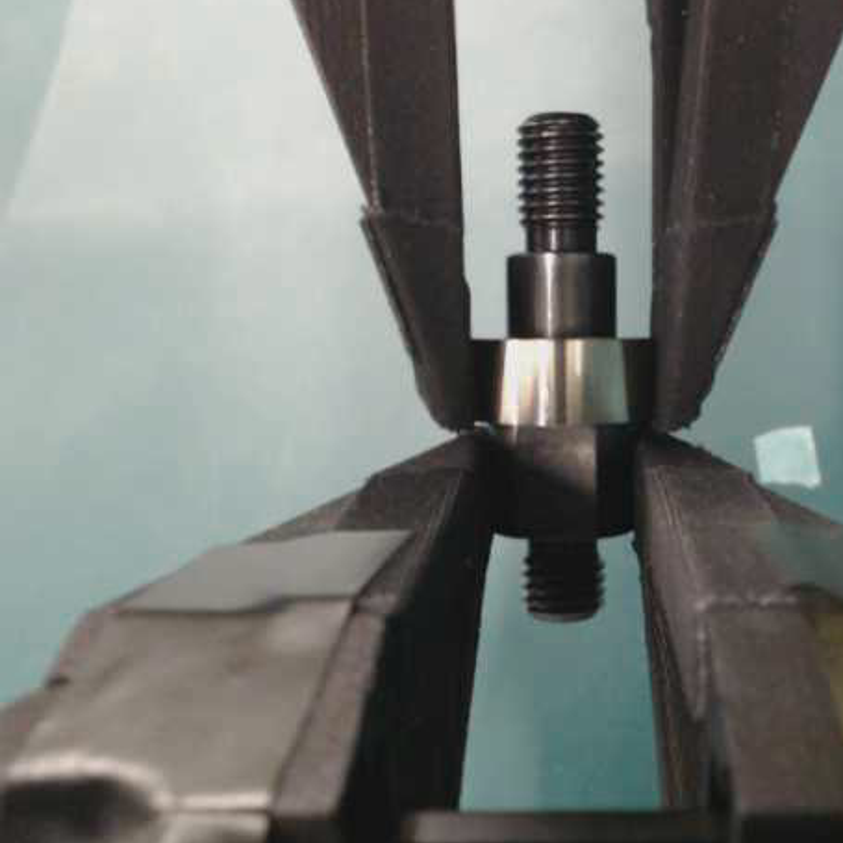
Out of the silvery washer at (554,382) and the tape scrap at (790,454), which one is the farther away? The tape scrap is further away.
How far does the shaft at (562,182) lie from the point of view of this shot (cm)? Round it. I'd estimate 15 centimetres.
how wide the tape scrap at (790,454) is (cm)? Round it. Somewhere near 1 centimetre.
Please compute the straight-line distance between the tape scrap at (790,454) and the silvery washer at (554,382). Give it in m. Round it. About 0.10 metres apart.
